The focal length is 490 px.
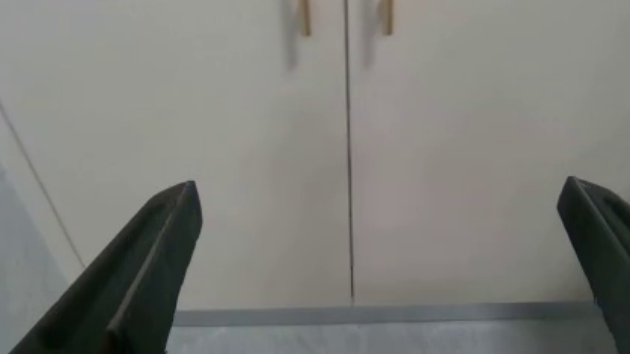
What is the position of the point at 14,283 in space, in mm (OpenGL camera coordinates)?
(-392, -141, -658)

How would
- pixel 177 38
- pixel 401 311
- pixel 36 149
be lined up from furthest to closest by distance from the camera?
1. pixel 401 311
2. pixel 36 149
3. pixel 177 38

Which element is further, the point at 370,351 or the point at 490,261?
the point at 370,351

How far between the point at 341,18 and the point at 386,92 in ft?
0.32

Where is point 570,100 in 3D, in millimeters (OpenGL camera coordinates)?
(297, 89, -563)

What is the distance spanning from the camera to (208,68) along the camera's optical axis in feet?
1.84

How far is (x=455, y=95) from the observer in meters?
0.57

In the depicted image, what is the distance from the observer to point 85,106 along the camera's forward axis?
1.952 feet

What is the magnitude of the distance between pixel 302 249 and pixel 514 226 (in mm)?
305

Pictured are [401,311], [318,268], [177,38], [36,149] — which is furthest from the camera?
[401,311]

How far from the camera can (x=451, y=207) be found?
661mm

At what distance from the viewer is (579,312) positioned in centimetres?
84.8

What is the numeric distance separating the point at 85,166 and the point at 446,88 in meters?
0.46

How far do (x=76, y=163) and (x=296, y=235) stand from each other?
297mm

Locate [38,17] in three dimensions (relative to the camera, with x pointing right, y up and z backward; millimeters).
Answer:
(-283, 163, -538)

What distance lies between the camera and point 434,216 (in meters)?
0.67

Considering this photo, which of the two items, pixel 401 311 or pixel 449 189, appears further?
pixel 401 311

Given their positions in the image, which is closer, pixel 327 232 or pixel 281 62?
pixel 281 62

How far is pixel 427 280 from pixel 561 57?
1.231 ft

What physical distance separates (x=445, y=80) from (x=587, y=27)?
0.507ft

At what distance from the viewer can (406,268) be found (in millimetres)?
735

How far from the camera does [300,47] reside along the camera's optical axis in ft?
1.78

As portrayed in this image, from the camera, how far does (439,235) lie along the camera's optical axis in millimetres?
694
